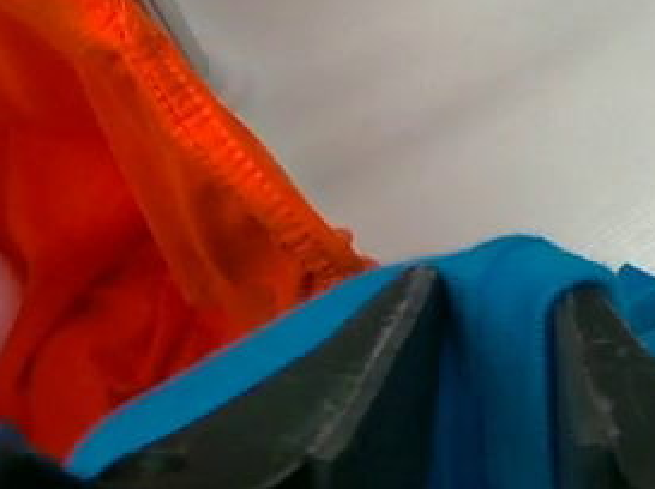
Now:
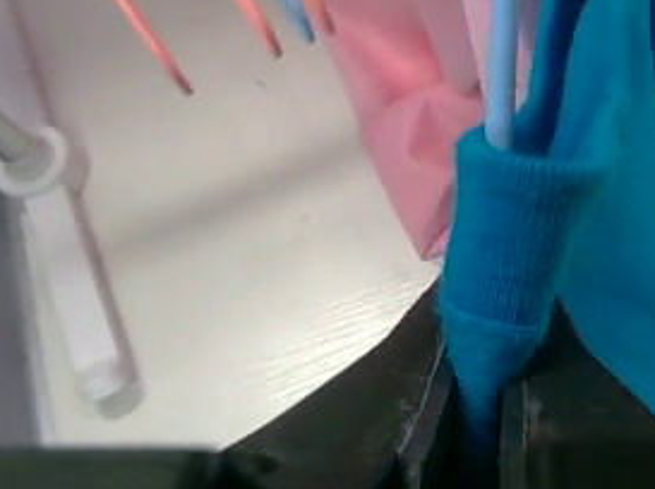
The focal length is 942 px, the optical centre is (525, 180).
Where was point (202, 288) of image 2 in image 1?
out of view
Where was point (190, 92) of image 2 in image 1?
out of view
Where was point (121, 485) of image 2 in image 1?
on the gripper
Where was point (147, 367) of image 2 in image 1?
out of view
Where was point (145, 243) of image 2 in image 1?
out of view
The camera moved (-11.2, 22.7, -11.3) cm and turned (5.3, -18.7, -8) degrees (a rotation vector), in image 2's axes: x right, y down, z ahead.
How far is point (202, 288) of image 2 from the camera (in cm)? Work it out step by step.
Same point in image 1: out of view, so can't triangulate
Depth by eye ≈ 63.2 cm
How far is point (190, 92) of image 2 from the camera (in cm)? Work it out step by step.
Same point in image 1: out of view, so can't triangulate
Depth by eye ≈ 68.7 cm
